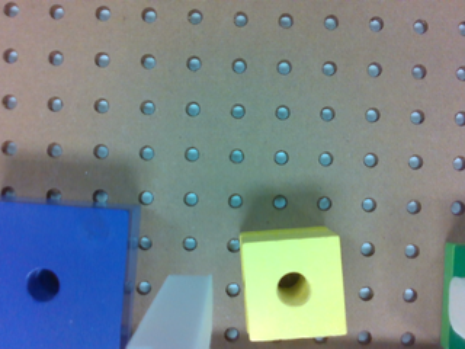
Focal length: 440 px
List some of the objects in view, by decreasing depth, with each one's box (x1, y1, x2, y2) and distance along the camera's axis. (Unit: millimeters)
- yellow block: [240, 227, 347, 342], 245 mm
- blue block: [0, 201, 140, 349], 222 mm

